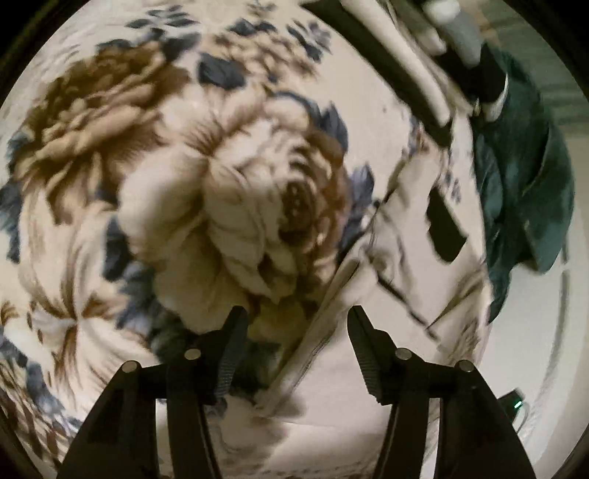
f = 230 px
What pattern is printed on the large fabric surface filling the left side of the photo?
It has large brown and cream flowers with blue-grey leaves.
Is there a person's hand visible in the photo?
No
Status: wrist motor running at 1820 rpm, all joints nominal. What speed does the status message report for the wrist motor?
1820 rpm
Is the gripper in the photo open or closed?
Open
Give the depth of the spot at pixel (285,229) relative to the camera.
6.8 inches.
